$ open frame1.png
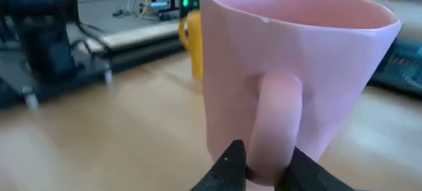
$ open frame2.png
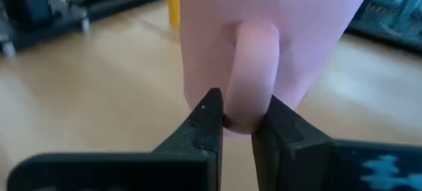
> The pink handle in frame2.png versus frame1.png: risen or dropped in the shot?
risen
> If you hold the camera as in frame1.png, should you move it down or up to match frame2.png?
down
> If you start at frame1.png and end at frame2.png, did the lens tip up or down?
down
